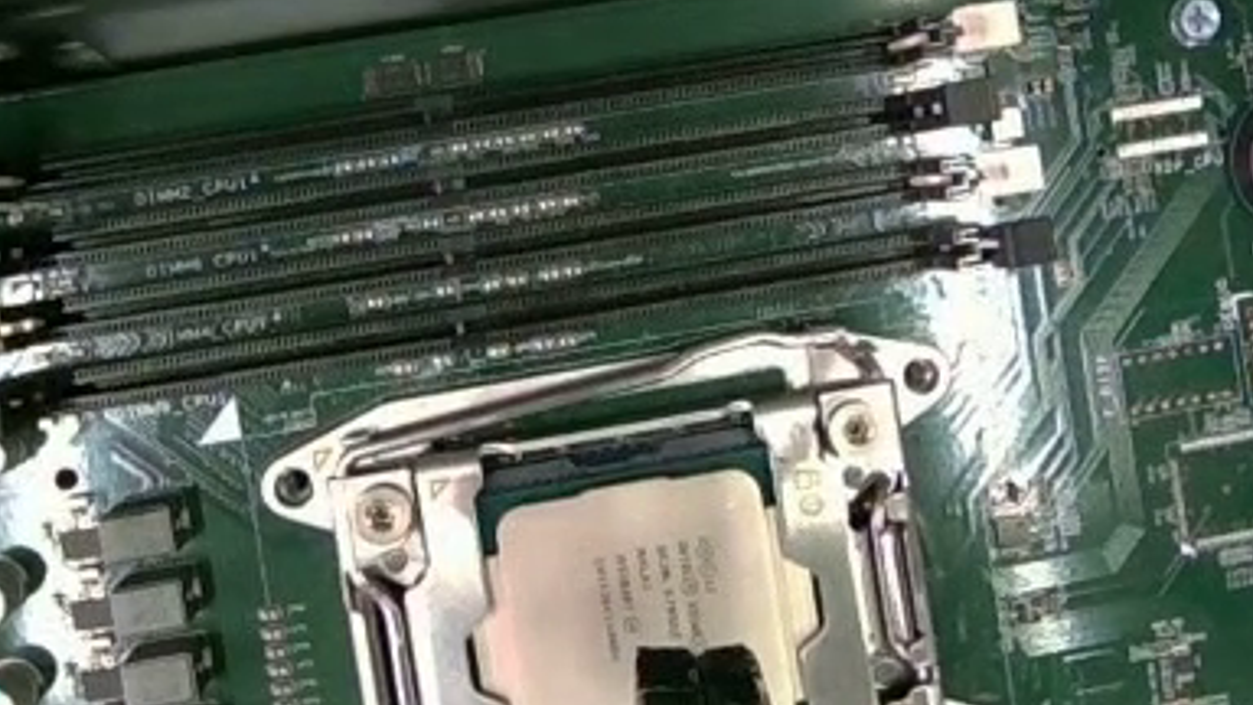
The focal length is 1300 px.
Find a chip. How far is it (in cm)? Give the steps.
Location: (670, 559)
Opposite edges: (481, 640), (811, 602)
Apparent size = √((811 - 481)² + (640 - 602)²) = 332 px
Physical size ≈ 4.8 cm
Distance = focal length × physical size / apparent size = 1300 × 4.8 / 332 = 18.8 cm
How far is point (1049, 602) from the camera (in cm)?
19.6
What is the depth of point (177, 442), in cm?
18.6
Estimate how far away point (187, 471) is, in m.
0.186
